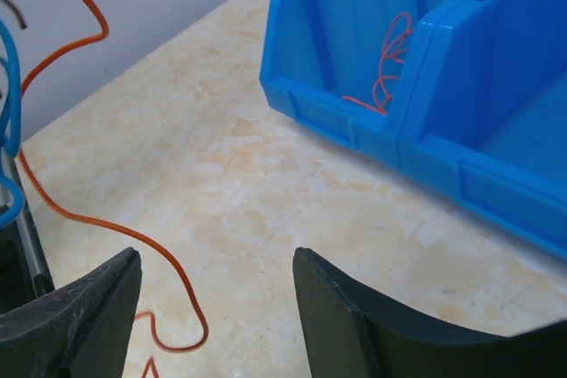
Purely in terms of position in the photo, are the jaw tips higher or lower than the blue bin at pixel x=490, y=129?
Lower.

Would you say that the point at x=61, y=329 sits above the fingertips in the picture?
No.

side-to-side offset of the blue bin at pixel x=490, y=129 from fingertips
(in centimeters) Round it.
Right 19 centimeters.

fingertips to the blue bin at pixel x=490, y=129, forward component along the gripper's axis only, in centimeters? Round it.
Approximately 14 centimeters.

